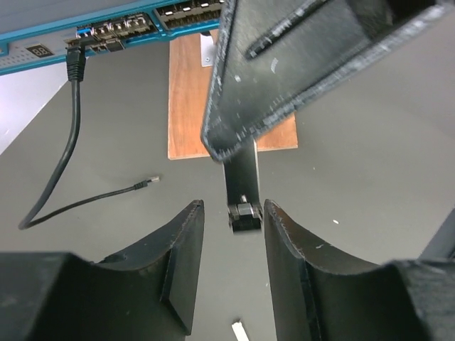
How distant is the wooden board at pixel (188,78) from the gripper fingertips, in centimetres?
42.2
